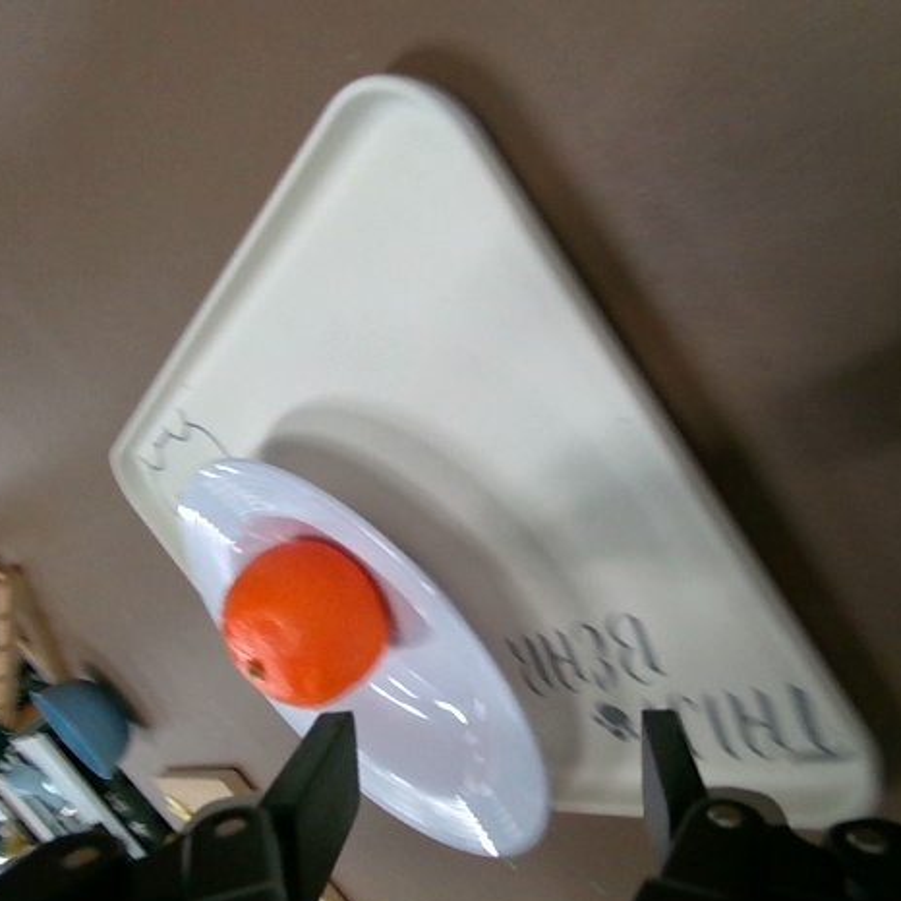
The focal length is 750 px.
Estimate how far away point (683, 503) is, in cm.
22.0
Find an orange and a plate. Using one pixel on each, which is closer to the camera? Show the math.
Orange: at (304, 613), depth ~ 30.9 cm
Plate: at (451, 762), depth ~ 36.5 cm
Compare the depths: 30.9 < 36.5
Closer to the camera: orange
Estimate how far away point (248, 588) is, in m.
0.314
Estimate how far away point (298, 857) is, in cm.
12.0
